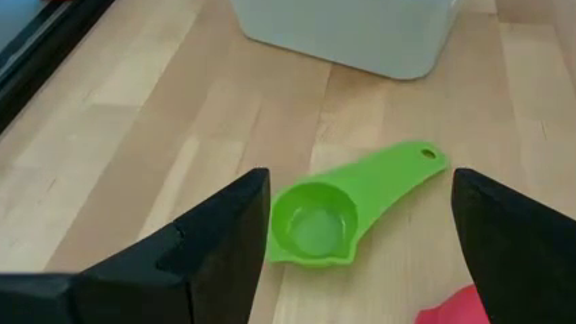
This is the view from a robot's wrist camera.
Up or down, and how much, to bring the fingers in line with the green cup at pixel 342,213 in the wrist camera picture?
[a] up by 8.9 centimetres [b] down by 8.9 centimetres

b

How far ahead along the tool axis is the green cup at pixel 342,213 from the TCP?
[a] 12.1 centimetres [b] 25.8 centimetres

a

